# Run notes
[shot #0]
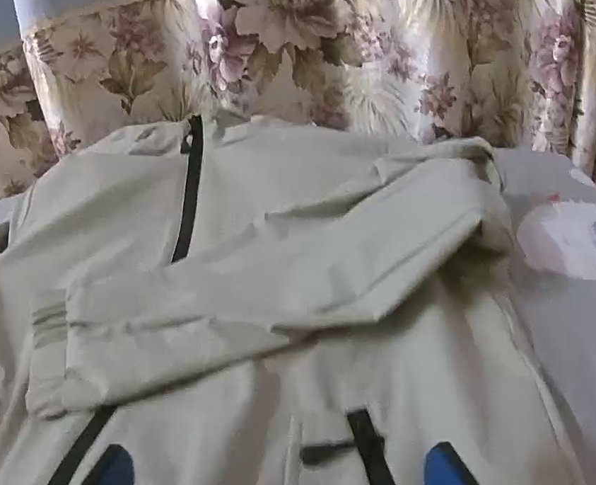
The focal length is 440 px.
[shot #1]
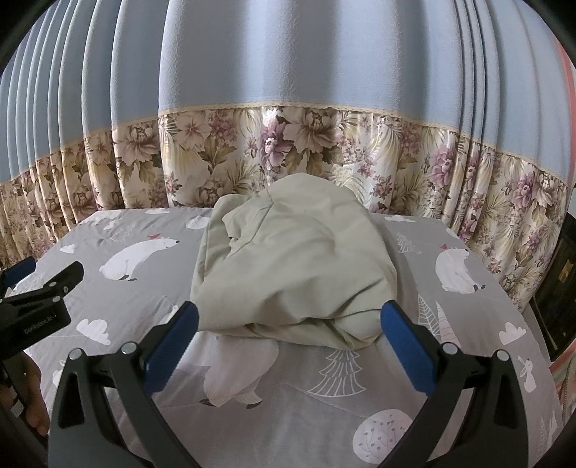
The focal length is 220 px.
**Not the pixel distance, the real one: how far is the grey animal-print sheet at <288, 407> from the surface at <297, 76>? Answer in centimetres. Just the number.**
56.5

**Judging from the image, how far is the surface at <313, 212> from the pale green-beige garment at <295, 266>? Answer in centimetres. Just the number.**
11.9

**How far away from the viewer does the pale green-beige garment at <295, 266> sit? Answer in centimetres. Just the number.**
19.2

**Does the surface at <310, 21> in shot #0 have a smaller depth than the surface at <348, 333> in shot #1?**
no

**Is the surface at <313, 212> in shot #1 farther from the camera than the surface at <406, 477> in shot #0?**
yes

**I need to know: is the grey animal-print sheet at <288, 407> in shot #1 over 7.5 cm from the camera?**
yes

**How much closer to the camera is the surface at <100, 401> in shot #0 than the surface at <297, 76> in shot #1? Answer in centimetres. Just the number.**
18.0

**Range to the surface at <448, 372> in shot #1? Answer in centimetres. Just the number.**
4.5

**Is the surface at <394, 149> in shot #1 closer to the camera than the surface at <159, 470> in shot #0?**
no

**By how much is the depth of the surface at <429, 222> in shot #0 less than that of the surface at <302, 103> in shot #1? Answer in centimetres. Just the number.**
18.7

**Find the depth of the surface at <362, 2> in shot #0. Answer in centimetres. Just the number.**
52.5

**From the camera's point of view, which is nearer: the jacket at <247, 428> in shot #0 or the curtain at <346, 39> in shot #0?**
jacket

